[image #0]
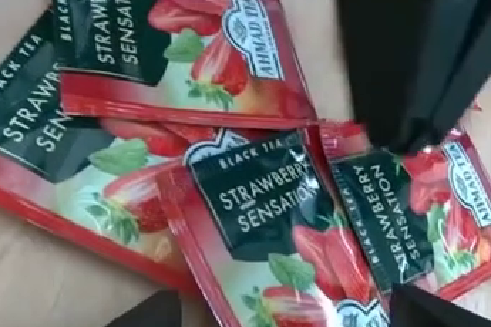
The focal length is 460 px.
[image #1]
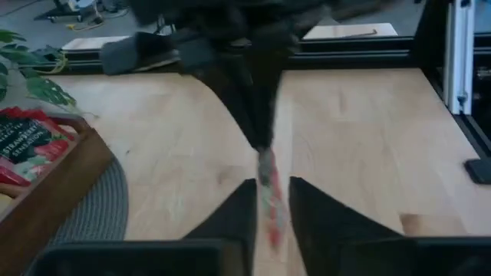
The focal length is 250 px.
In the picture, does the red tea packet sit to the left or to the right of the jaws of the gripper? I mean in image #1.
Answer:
left
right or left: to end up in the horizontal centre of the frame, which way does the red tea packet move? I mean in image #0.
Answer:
left
